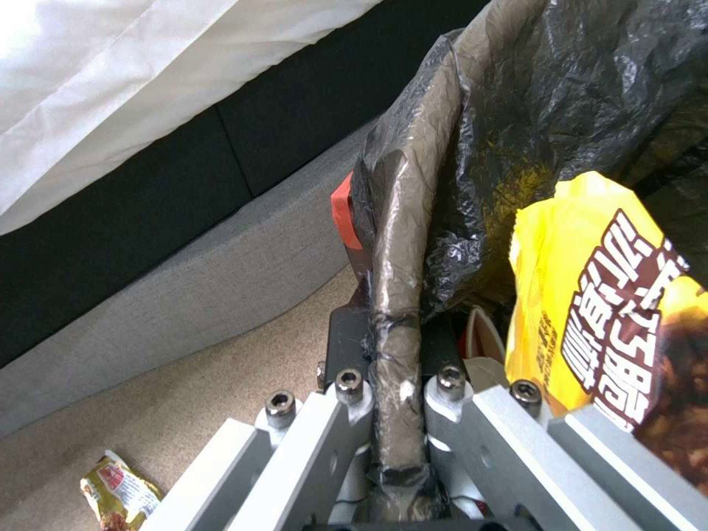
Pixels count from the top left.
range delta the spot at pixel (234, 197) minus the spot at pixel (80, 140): 16.0 centimeters
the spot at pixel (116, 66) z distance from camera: 28.0 centimeters
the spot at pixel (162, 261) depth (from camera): 46.5 centimeters
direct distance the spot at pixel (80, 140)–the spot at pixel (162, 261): 17.7 centimeters
